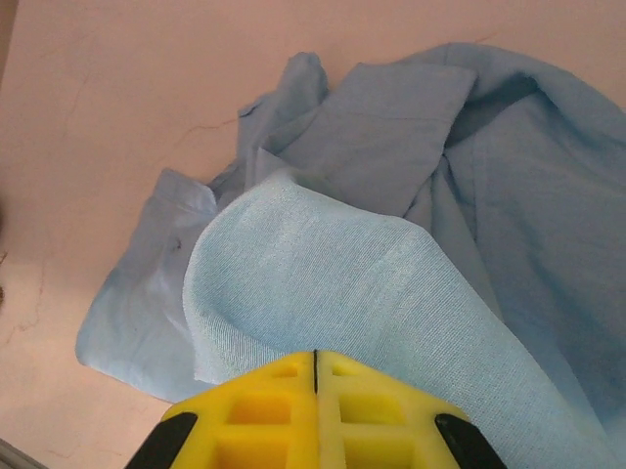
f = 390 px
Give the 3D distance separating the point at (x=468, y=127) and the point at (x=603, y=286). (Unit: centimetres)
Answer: 13.7 cm
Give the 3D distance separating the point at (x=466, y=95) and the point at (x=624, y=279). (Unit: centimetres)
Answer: 15.3 cm
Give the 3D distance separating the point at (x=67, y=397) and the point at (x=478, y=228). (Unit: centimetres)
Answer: 48.1 cm
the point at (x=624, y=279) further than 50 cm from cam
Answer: no
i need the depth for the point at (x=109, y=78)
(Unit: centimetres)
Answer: 48.3 cm
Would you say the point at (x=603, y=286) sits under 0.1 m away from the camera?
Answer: no
